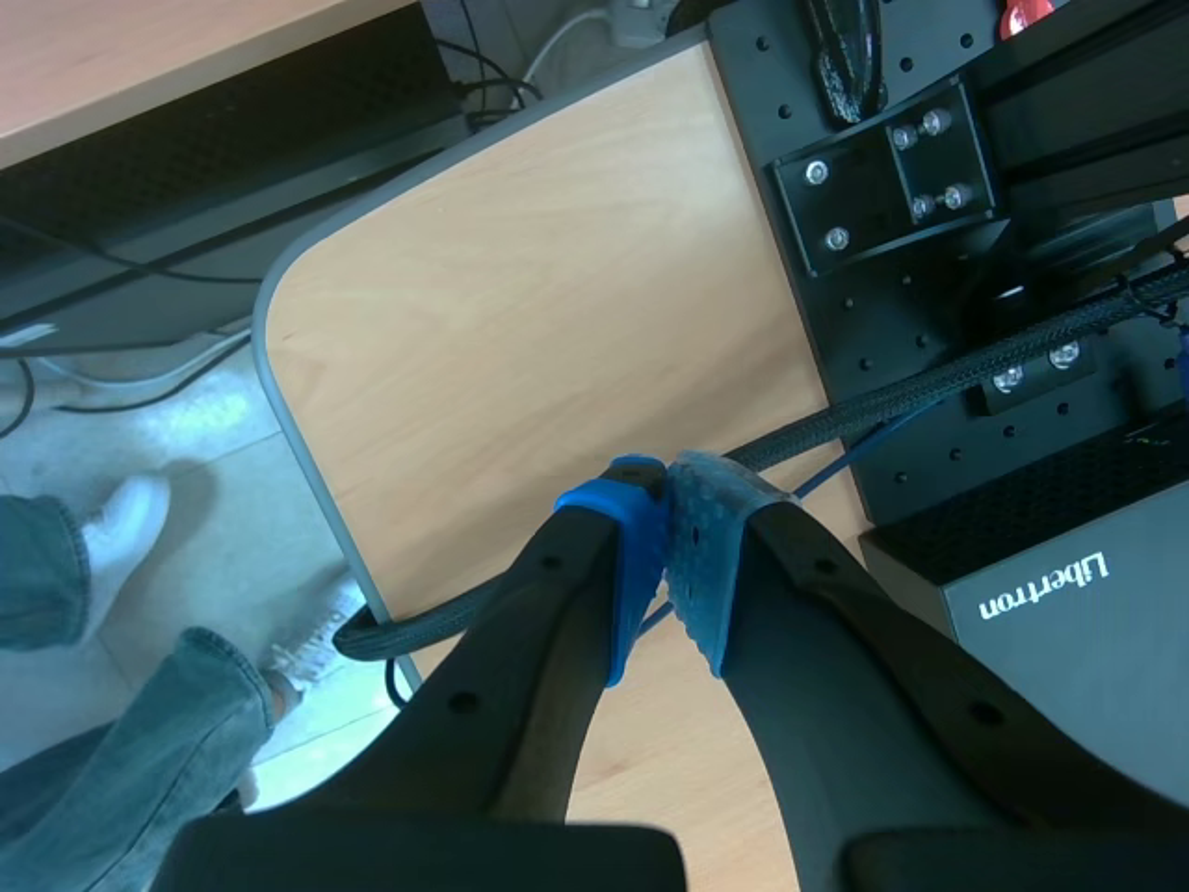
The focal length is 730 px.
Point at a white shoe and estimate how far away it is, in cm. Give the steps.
Position in the image: (112, 521)
Edge pixels: (83, 533), (136, 567)
Size in the image = √((136 − 83)² + (567 − 533)²) = 63 px
Physical size ≈ 7.3 cm
Depth = focal length × physical size / size in the image = 730 × 7.3 / 63 = 84.6 cm
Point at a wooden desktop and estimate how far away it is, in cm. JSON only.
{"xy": [541, 316], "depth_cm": 33.4}
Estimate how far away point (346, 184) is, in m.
0.526
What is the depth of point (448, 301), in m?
0.328
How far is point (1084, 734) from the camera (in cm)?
31.6
